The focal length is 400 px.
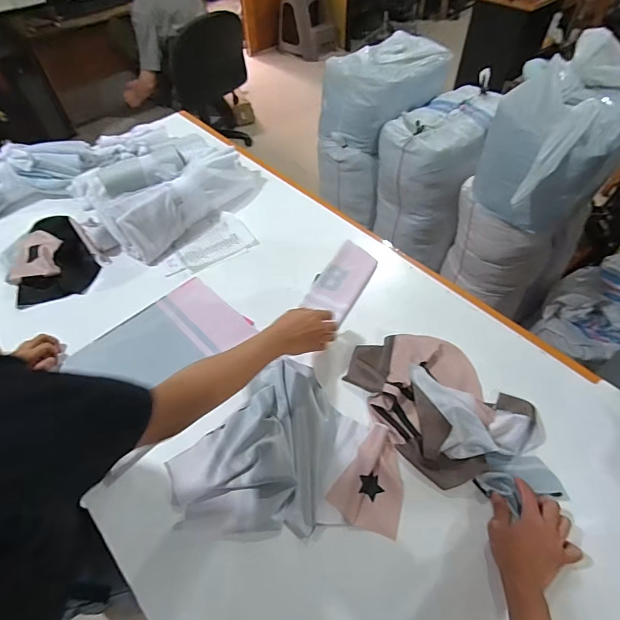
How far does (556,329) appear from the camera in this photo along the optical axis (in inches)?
62.19

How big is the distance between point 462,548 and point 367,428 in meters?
0.218

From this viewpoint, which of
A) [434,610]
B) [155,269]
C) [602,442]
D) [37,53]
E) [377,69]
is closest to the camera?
[434,610]

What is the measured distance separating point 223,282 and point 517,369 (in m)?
0.630

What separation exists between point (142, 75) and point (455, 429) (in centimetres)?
228.8

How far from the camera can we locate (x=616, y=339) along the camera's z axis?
149.6 centimetres

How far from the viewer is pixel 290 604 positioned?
0.555 metres

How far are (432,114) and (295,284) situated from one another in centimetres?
94.5

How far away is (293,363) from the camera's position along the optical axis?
30.09 inches

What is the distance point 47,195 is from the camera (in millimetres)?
1057

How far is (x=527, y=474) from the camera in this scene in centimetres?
66.6

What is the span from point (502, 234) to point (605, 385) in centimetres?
71.5

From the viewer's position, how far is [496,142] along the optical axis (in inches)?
47.65

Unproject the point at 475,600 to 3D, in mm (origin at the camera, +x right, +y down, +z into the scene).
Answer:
(226, 399, 551)

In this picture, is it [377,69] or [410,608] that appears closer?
[410,608]

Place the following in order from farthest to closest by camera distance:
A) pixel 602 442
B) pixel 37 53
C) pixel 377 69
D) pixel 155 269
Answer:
pixel 37 53
pixel 377 69
pixel 155 269
pixel 602 442

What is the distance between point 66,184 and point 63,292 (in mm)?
342

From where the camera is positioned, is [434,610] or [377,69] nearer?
[434,610]

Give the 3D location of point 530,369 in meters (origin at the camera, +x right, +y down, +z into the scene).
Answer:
(0.410, 0.110, 0.747)

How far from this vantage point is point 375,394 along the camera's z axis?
723 millimetres

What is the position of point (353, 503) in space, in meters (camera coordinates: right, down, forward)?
(0.068, 0.299, 0.620)

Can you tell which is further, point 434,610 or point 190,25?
point 190,25

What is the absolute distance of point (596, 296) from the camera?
1.494m
